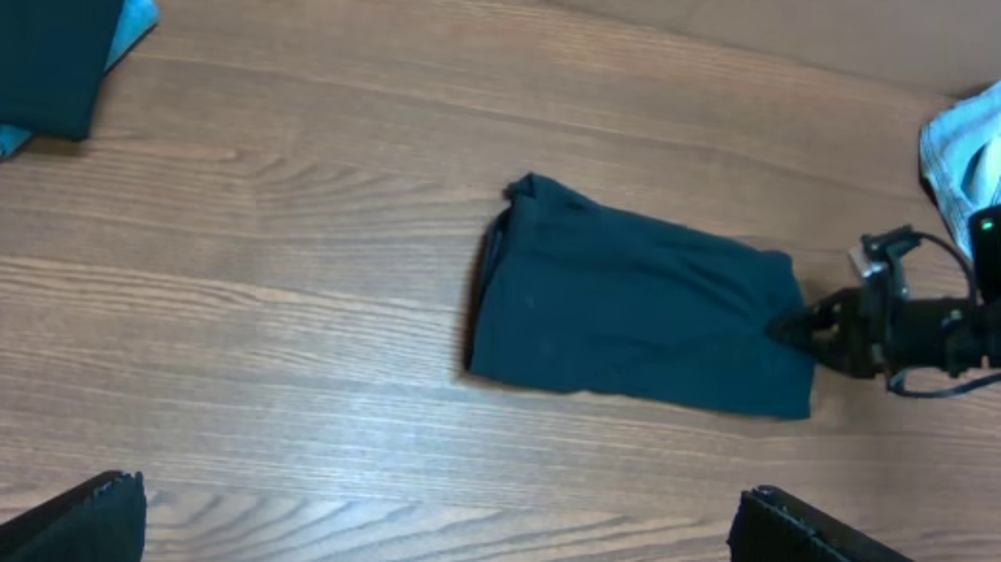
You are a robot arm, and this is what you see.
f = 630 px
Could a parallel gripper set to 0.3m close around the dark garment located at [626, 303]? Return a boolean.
true
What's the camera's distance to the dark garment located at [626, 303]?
22.2in
